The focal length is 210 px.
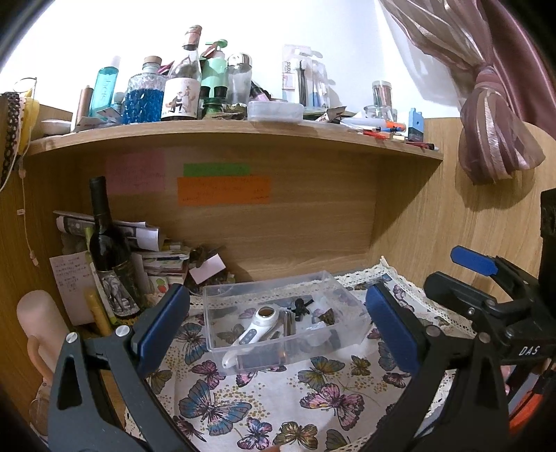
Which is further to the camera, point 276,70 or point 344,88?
point 344,88

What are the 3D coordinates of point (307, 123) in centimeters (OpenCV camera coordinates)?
(3.6, -12.9, 24.9)

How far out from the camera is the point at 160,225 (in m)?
0.424

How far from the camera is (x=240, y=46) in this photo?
0.371m

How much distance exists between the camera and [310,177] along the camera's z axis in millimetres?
500

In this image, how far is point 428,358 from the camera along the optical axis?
0.048 metres

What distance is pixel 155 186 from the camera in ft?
1.307

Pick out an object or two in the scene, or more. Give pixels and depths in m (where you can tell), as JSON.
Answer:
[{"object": "small metal cylinder", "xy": [288, 323], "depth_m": 0.378}, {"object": "cloth", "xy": [263, 410]}, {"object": "clear plastic bin", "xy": [342, 310]}]

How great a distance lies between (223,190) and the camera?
17.68 inches

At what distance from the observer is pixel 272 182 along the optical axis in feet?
1.564

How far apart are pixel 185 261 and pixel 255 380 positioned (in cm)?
24.5

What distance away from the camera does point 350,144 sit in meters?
0.297

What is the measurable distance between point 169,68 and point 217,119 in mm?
249

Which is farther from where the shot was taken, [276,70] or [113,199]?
[276,70]

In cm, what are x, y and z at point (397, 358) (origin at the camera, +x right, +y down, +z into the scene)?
(4.9, 5.5, 6.5)

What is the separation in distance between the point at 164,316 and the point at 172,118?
0.243 meters

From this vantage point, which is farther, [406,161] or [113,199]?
[406,161]

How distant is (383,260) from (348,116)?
1.241 feet
